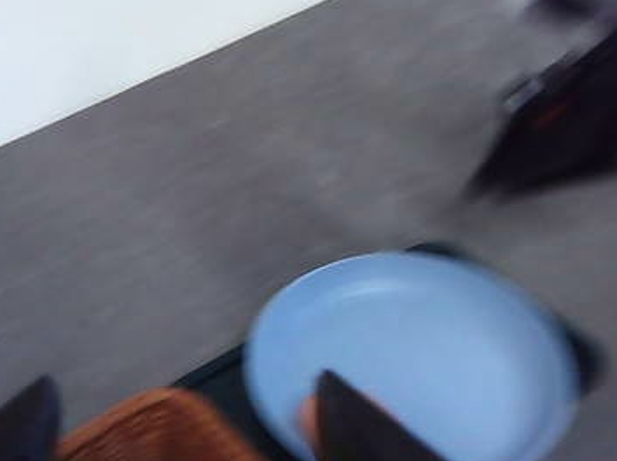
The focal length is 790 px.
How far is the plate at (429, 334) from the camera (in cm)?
52.9
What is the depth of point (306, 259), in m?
0.664
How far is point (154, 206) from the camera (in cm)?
74.7
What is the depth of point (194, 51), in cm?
94.0
